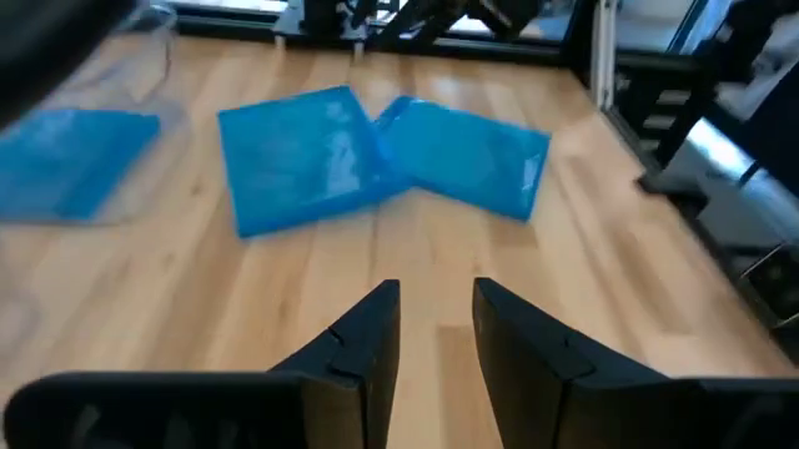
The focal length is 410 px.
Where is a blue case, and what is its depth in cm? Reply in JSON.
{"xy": [306, 155], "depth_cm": 35.6}
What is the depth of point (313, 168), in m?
0.344
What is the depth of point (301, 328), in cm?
25.4
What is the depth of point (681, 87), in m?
0.581
